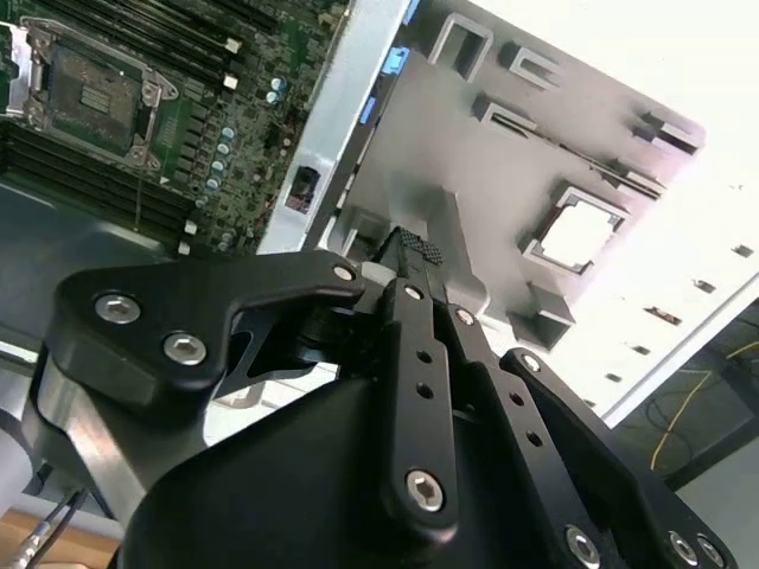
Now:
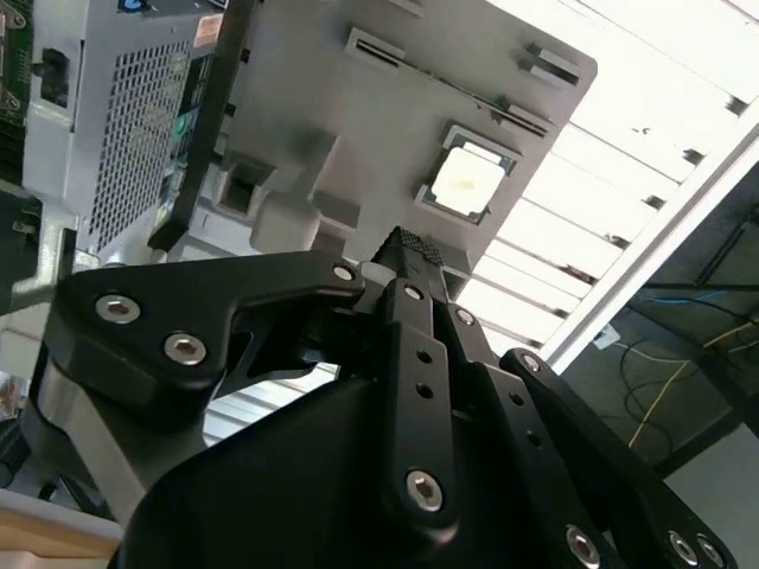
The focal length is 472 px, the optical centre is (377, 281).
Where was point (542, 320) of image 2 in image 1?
[624, 357]
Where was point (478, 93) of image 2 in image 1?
[598, 159]
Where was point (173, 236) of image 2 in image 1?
hidden
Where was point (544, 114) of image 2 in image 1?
[653, 176]
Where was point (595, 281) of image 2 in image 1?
[679, 322]
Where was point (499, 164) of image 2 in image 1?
[608, 221]
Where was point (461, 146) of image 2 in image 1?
[574, 205]
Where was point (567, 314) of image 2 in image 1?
[647, 352]
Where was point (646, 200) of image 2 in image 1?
[735, 249]
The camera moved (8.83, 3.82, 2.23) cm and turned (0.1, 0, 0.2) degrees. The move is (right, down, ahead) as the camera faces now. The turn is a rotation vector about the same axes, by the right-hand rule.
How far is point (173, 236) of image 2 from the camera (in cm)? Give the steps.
Match in image 1: hidden, so can't triangulate
Depth by eye ≈ 35.6 cm
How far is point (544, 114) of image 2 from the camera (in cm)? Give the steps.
Match in image 1: (653, 176)
Lens distortion: small
With the camera's turn undone = (653, 176) rotated by (-0.1, 0, -0.2) degrees = (653, 176)
Parallax in x = 653 − 544 = 109 px
Pixels from centre = 653 − 377 = 276 px
Depth = (focal length × move right − pixels from centre × move ahead) / parallax = (472 × 8.83 − 276 × 2.23) / 109 = (4167.76 − 615.48) / 109 = 3552.28 / 109 = 32.6 cm
